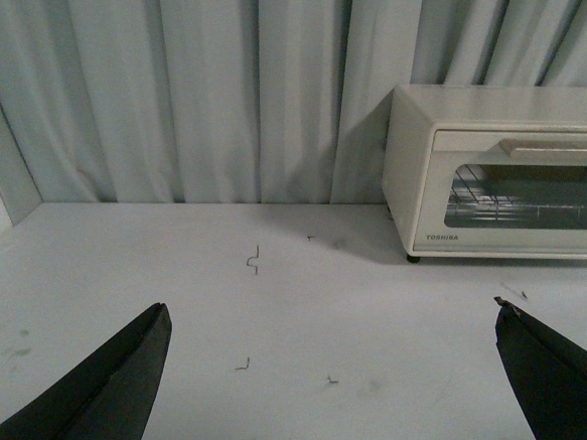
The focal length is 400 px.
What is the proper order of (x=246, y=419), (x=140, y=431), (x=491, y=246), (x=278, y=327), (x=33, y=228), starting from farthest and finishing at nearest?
(x=33, y=228) > (x=491, y=246) > (x=278, y=327) > (x=246, y=419) > (x=140, y=431)

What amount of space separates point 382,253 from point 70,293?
0.406 meters

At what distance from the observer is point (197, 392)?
1.208 feet

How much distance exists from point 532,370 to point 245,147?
1.893ft

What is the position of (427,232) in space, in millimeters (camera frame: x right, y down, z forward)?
(167, 15, 503)

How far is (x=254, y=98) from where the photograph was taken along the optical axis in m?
0.587

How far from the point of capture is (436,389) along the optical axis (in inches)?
14.65

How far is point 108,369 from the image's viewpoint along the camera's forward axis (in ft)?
0.242

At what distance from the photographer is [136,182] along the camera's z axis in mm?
648

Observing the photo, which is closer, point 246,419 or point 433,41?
point 246,419

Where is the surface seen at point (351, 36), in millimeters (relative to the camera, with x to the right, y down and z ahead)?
(79, -248, 544)

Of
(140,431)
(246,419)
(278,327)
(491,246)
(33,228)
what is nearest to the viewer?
(140,431)

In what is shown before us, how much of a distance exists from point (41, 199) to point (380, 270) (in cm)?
56.8

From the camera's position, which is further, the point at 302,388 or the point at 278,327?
the point at 278,327

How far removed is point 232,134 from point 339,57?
0.193 metres

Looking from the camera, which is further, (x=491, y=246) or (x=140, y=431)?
(x=491, y=246)

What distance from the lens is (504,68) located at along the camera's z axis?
1.868ft

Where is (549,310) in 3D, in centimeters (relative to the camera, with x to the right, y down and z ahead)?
(29.5, 10.5, 46.3)

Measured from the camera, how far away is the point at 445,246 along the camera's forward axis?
0.515 meters

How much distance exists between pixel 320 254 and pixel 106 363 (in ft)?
1.609

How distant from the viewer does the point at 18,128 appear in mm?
601

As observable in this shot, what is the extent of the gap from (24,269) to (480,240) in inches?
23.48

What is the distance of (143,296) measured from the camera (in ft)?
1.586
